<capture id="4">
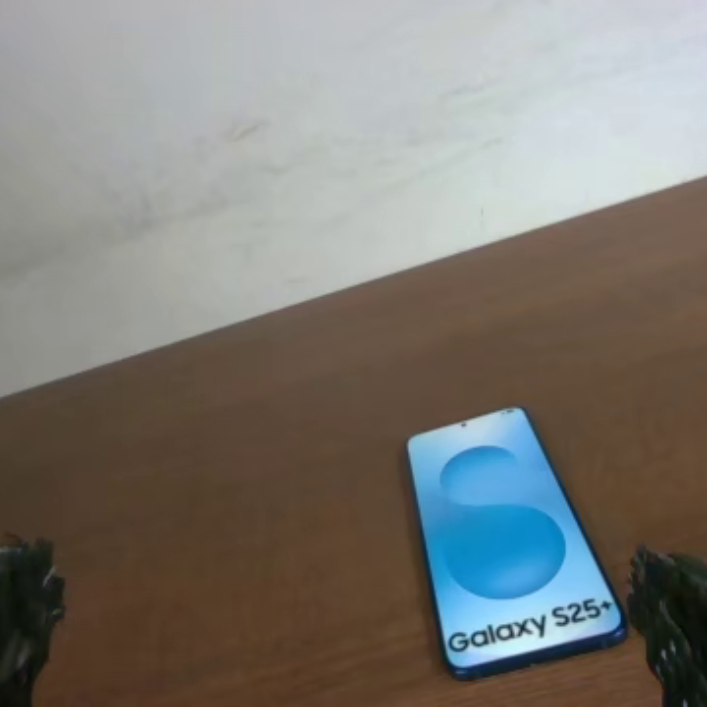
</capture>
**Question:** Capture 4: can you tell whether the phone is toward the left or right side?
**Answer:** right

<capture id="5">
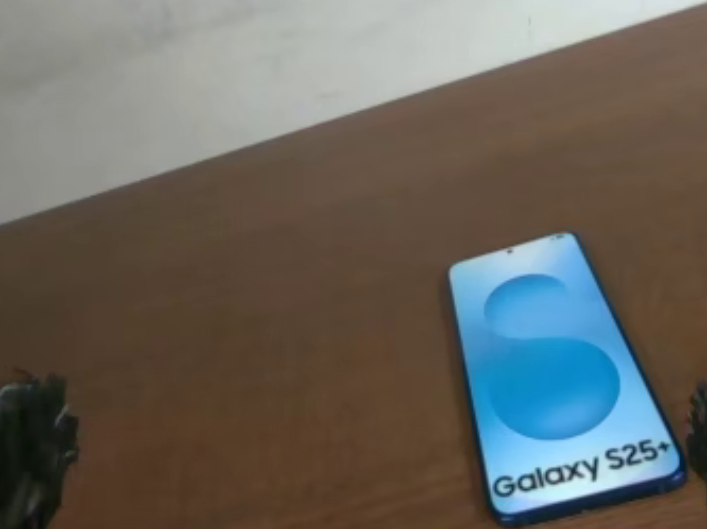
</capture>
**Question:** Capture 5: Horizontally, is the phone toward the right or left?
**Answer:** right

